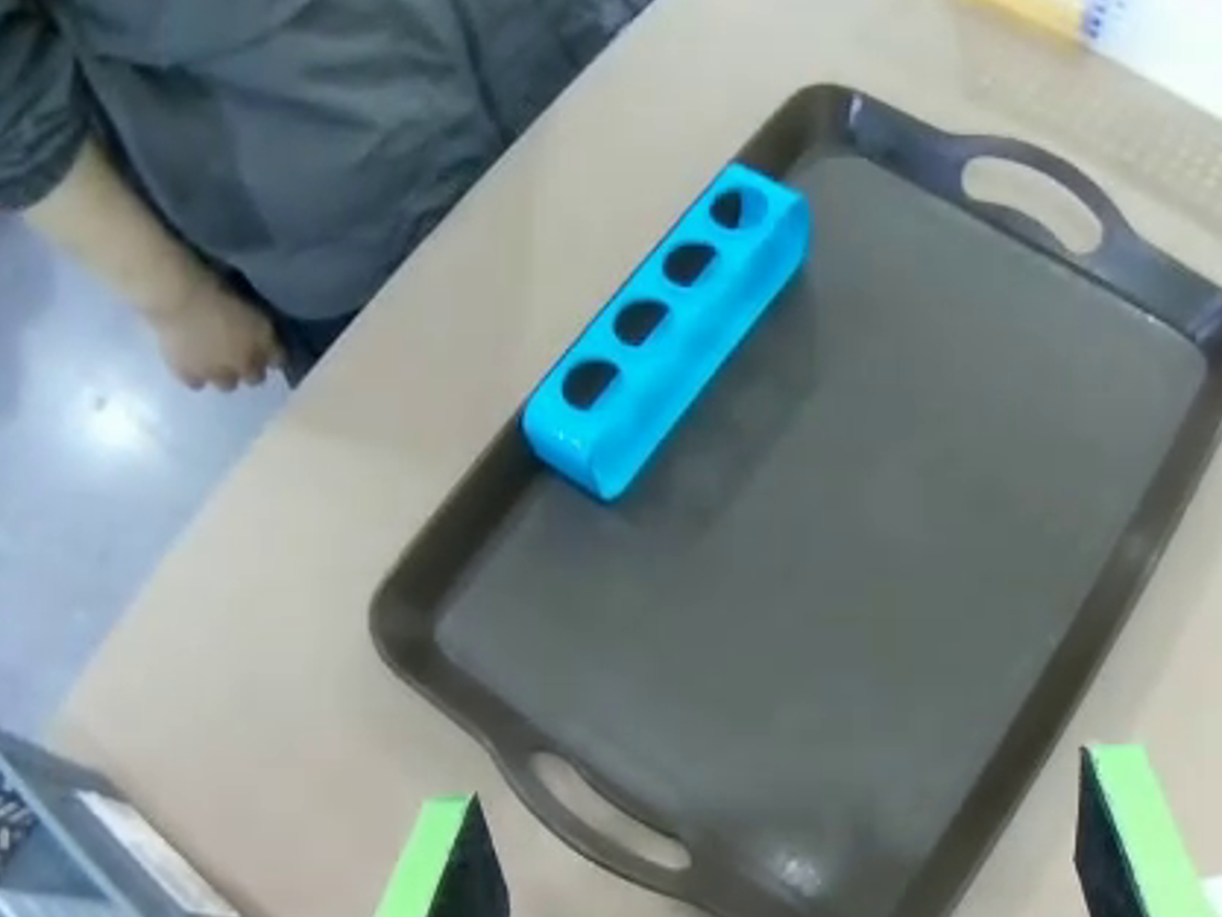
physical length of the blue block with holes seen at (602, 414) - 174mm
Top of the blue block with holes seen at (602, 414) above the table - 63mm
